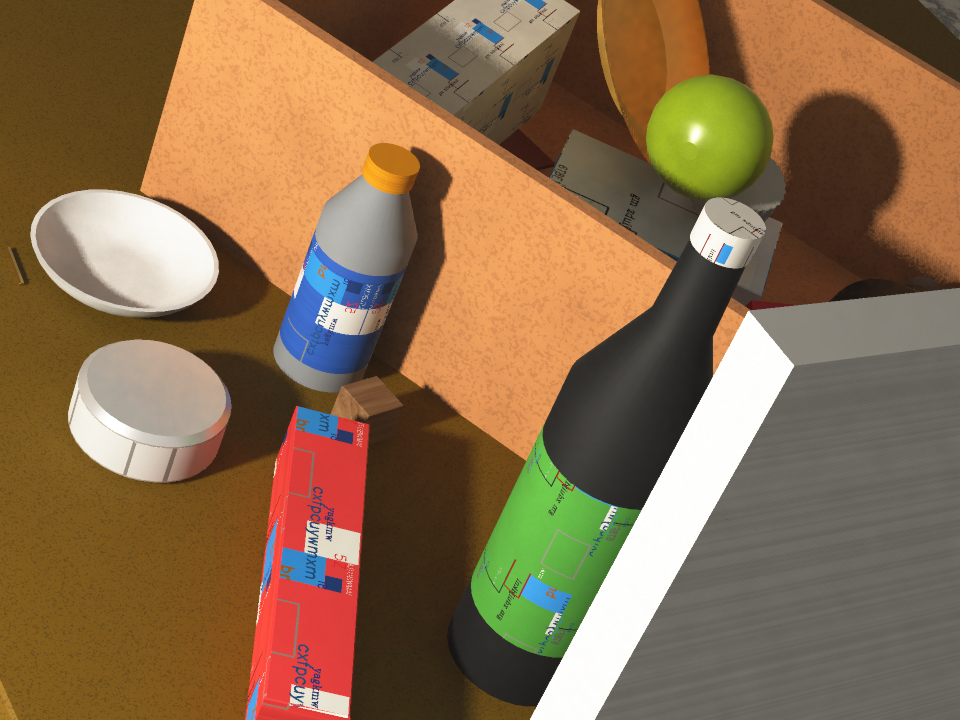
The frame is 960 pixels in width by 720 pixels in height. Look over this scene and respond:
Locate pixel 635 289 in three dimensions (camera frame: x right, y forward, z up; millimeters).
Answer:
(86, 1145, 39)

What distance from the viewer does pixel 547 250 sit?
3.823 ft

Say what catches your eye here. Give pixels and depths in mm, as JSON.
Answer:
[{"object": "bottle", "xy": [597, 468], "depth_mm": 982}, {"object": "box", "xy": [311, 572], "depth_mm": 1041}]

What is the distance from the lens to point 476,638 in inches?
42.21

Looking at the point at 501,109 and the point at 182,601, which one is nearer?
the point at 182,601

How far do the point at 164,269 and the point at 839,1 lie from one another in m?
0.853

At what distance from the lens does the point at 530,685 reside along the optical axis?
3.521 feet

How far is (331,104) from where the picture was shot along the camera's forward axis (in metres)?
1.203

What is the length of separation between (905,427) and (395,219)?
645 millimetres

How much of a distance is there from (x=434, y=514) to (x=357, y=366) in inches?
4.20

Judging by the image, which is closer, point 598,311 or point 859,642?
point 859,642

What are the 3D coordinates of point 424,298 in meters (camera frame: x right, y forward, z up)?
(-0.033, 1.226, 0.037)

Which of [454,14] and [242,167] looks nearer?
[242,167]

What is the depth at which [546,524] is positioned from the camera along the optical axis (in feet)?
3.325

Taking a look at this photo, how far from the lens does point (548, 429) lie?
100.7cm

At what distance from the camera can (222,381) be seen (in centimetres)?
114.9

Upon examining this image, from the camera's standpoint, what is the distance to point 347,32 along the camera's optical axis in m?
1.415

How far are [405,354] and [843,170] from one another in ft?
1.345
